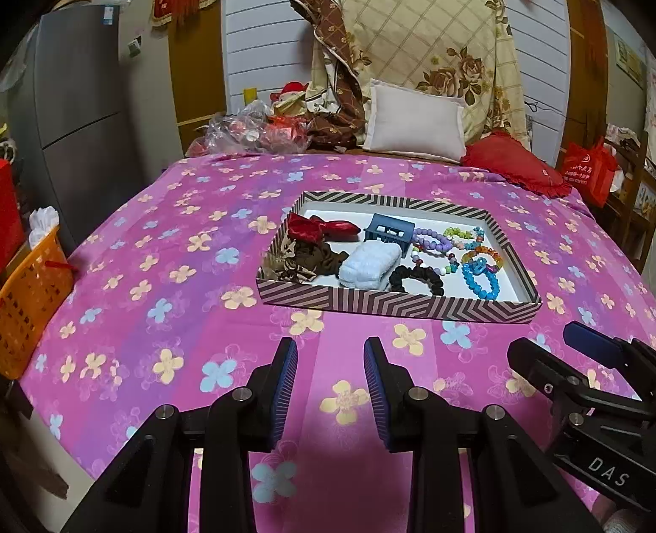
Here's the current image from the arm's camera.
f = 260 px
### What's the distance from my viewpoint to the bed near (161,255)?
Around 14.7 inches.

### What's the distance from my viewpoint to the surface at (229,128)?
Around 34.1 inches.

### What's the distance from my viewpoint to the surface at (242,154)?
Around 31.1 inches.

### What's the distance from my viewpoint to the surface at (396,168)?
Around 24.9 inches.

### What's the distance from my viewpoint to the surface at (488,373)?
Around 8.2 inches.

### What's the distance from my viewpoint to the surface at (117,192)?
Around 38.7 inches.

